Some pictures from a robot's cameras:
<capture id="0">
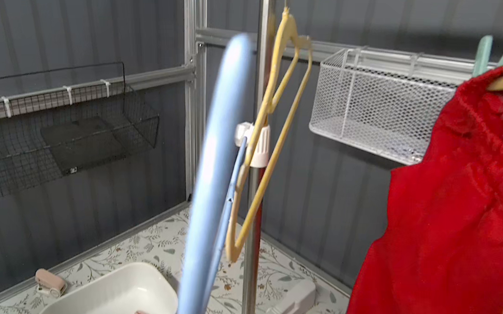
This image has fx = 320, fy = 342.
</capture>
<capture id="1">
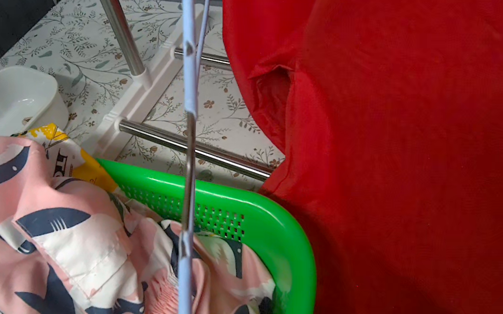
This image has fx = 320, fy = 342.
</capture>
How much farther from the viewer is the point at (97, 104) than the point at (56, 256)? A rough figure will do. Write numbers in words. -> thirty-one centimetres
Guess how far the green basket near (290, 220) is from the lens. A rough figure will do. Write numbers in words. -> twenty-seven centimetres
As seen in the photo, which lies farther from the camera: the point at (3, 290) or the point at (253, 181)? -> the point at (253, 181)
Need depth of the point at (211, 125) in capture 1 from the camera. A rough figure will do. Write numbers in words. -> forty-seven centimetres
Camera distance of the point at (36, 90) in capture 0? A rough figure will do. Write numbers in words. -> fifty-nine centimetres
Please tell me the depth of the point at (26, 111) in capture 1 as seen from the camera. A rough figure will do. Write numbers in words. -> fifty centimetres
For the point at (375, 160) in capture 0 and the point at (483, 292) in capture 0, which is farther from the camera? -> the point at (375, 160) in capture 0
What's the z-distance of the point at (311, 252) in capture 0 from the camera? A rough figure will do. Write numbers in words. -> eighty-two centimetres
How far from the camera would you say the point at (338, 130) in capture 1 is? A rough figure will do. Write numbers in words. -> twenty-seven centimetres
